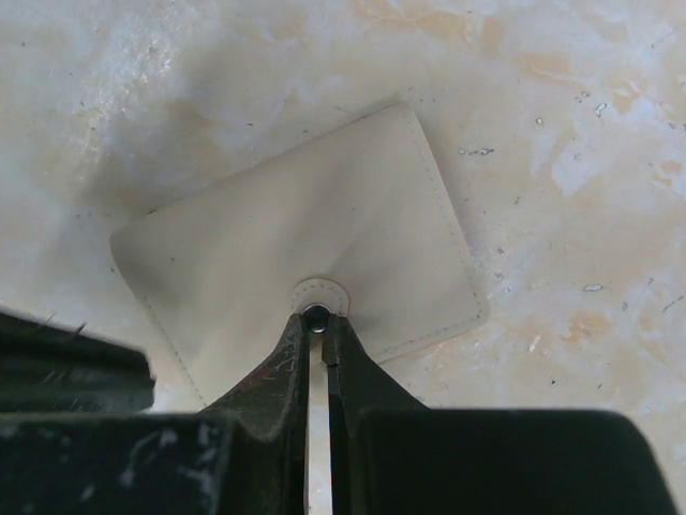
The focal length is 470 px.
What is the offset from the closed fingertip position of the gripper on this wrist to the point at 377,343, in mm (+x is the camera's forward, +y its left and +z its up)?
(9, -17, -8)

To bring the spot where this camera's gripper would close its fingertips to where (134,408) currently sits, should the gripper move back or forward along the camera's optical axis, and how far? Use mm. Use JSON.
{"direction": "back", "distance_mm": 19}

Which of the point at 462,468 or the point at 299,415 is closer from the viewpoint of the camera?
the point at 462,468

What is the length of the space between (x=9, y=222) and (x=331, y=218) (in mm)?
116

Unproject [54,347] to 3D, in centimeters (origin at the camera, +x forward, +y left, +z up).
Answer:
(10.9, 6.9, -2.1)

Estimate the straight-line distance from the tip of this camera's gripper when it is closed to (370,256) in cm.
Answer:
2.6

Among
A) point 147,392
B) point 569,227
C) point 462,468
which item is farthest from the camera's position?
point 569,227

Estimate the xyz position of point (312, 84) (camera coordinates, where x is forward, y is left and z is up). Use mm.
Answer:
(149, 10, 56)

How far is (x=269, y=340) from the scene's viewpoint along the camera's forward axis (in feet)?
0.53

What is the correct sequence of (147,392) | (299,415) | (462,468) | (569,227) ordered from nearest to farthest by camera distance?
(462,468), (299,415), (147,392), (569,227)

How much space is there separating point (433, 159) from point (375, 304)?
51mm

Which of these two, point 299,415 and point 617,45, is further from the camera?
point 617,45

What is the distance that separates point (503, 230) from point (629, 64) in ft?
0.21

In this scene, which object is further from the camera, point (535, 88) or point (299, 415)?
point (535, 88)

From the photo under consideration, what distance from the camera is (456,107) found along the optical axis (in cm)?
14.9

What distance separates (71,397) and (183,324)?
0.178ft

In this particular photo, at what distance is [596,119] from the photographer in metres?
0.15

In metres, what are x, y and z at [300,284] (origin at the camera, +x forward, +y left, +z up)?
(0.155, 0.014, -0.009)

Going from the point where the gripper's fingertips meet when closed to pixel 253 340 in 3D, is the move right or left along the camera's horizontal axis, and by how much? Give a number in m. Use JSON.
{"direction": "left", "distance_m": 0.026}

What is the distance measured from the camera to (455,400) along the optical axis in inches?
6.66

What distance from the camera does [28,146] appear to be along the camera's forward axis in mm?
156

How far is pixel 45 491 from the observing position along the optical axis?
0.03 metres

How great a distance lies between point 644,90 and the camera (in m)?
0.15

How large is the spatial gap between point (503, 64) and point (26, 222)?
0.17m

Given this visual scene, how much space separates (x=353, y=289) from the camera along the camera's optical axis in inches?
6.11

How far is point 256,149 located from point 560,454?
13.9cm

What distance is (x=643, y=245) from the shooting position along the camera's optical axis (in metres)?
0.15
